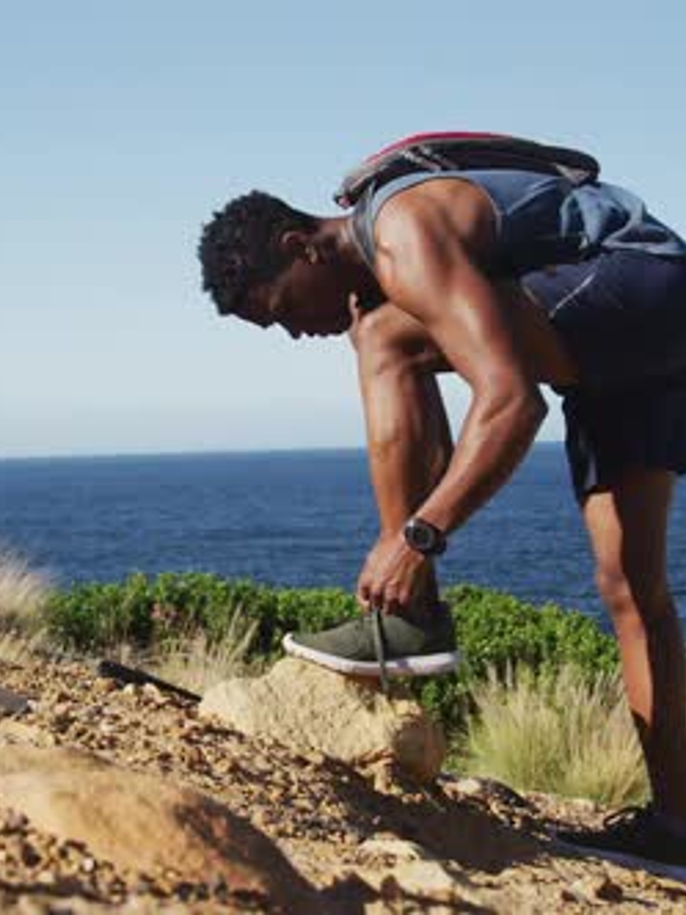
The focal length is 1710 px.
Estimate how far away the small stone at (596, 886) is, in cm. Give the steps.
Edges: (570, 888), (623, 892)
Physical size ≈ 12.7 cm
Size in the image = √((623 - 570)² + (892 - 888)²) = 53 px
Depth = focal length × physical size / size in the image = 1710 × 12.7 / 53 = 409.8 cm
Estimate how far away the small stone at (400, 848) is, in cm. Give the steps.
Edges: (359, 845), (433, 856)
Physical size ≈ 17.0 cm
Size in the image = √((433 - 359)² + (856 - 845)²) = 75 px
Depth = focal length × physical size / size in the image = 1710 × 17.0 / 75 = 387.6 cm
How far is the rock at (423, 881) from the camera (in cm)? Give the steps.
Edges: (389, 873), (466, 888)
Physical size ≈ 15.6 cm
Size in the image = √((466 - 389)² + (888 - 873)²) = 78 px
Depth = focal length × physical size / size in the image = 1710 × 15.6 / 78 = 342.0 cm
